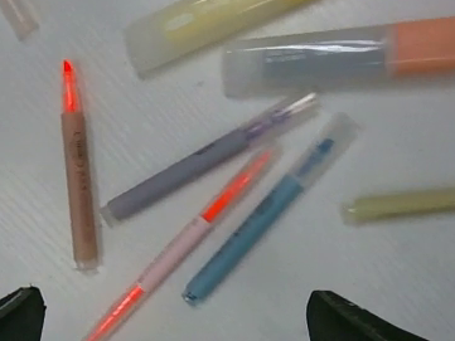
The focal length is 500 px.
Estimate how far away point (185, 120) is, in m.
0.247
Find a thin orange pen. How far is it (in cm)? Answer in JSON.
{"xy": [185, 242], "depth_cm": 25.2}
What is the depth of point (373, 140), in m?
0.238
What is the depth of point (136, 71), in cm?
24.7
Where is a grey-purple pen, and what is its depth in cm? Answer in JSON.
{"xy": [290, 112], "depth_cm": 23.9}
